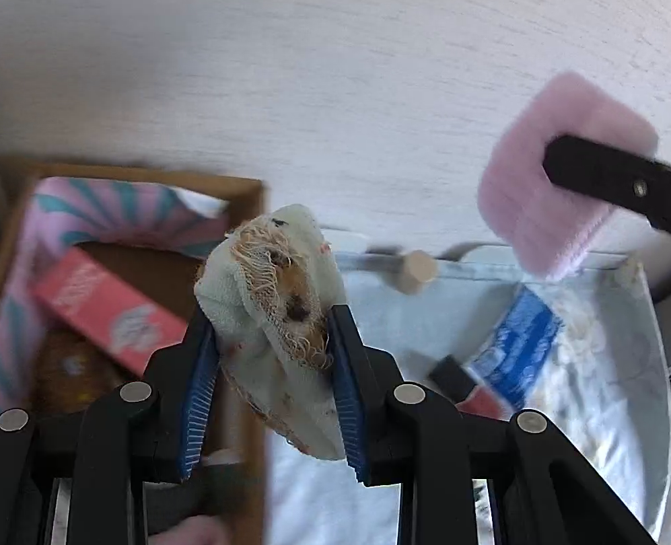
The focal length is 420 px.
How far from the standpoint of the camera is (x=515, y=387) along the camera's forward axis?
0.377m

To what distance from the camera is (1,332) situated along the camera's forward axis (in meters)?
0.203

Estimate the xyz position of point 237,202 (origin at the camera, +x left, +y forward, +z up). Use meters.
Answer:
(0.074, 0.303, 0.053)

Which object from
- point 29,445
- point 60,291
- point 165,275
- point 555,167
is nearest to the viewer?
point 29,445

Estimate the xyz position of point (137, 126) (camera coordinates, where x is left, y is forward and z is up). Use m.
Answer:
(0.135, 0.250, 0.100)

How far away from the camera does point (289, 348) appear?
0.359ft

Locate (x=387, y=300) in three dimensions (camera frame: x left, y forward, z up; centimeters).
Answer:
(-5.2, 40.4, -2.7)

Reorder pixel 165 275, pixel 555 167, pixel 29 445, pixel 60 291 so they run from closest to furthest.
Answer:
pixel 29 445, pixel 555 167, pixel 60 291, pixel 165 275

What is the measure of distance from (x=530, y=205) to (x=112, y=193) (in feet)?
0.887

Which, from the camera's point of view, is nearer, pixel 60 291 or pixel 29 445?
pixel 29 445

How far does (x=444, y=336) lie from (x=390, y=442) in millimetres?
335

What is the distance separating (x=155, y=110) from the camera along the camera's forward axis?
9.55 inches

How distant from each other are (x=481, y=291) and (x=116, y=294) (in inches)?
14.01

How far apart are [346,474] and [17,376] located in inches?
10.33

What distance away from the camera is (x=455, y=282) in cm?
43.2

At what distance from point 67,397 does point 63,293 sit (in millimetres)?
78

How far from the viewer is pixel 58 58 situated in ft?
0.637

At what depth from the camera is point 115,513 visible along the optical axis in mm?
49

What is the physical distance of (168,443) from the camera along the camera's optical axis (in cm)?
6.9

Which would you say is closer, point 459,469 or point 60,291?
point 459,469

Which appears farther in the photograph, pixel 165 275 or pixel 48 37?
pixel 165 275

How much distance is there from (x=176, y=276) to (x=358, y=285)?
17.2cm

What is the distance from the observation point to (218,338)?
0.369 feet
